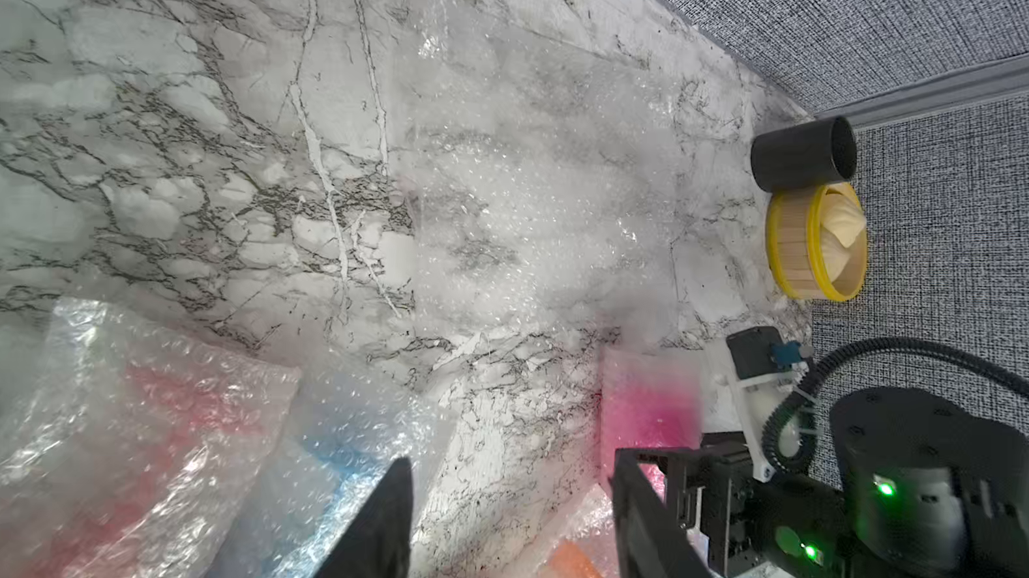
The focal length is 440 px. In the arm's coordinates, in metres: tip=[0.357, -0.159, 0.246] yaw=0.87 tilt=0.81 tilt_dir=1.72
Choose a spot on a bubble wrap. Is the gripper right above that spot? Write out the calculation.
Bubble wrap: pixel (88, 510)
Where the gripper would land: (302, 343)
Offset right in the image ≈ -0.091 m
Offset up in the image ≈ -0.048 m
Image right, in the arm's axes = (cos(yaw), sin(yaw)) = (cos(0.87), sin(0.87)) = (0.645, 0.764)
Image up, in the arm's axes = (-sin(yaw), cos(yaw)) = (-0.764, 0.645)
Move = offset right * image right + offset up * image up = -0.091 * (0.645, 0.764) + (-0.048) * (-0.764, 0.645) = (-0.022, -0.100) m
New position = tip + move = (0.357, -0.159) + (-0.022, -0.100) = (0.335, -0.259) m
Length of the move = sqrt((-0.022)^2 + (-0.100)^2) = 0.102 m
Lined up (within 0.02 m)? 0.102 >= 0.02, so no
